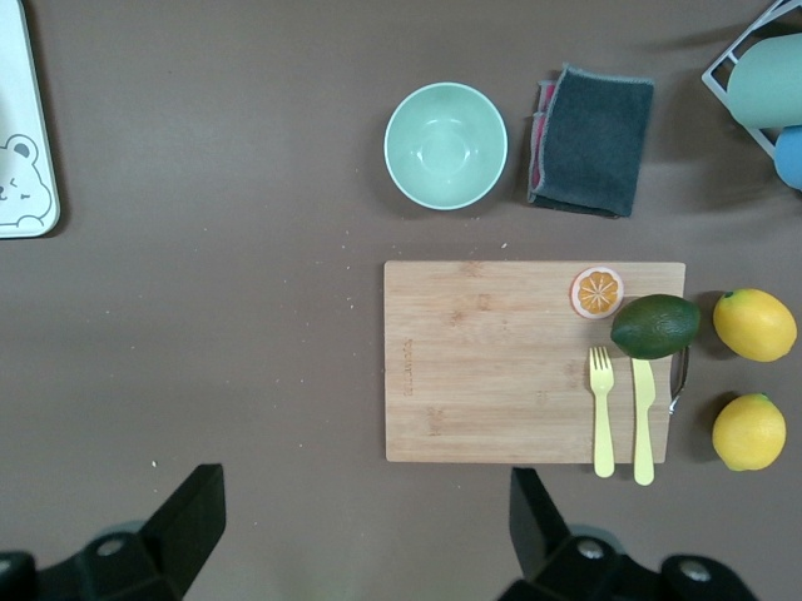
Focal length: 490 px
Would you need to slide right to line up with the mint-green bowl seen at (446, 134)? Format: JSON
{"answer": true}
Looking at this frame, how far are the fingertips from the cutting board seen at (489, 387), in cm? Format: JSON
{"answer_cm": 40.7}
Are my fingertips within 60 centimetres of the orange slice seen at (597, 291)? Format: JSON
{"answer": true}
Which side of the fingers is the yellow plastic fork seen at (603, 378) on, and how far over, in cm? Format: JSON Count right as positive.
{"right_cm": 23.5}
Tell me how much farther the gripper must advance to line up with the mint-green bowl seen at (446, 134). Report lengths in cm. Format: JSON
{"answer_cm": 36.5}
